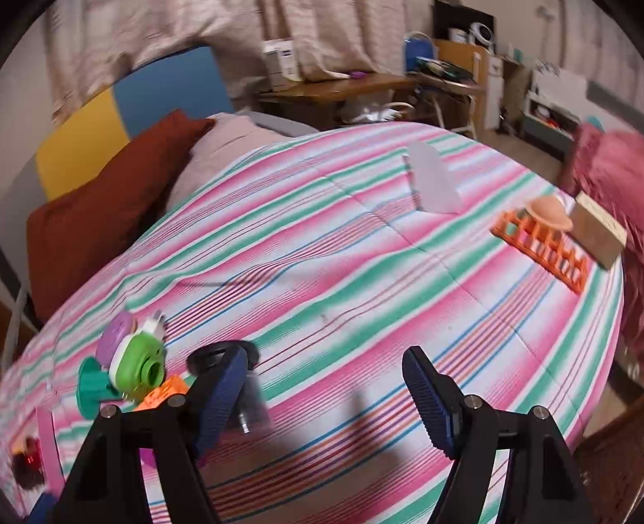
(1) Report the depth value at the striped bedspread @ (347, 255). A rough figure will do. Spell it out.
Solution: twenty-five centimetres
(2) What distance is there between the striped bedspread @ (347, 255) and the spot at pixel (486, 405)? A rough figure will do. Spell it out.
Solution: twenty centimetres
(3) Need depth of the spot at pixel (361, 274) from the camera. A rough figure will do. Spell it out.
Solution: twenty-three centimetres
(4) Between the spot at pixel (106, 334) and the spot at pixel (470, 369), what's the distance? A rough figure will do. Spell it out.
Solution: thirty-five centimetres
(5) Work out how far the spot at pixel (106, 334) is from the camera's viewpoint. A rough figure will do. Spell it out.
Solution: twenty centimetres
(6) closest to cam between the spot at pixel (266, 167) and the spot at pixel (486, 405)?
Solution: the spot at pixel (486, 405)
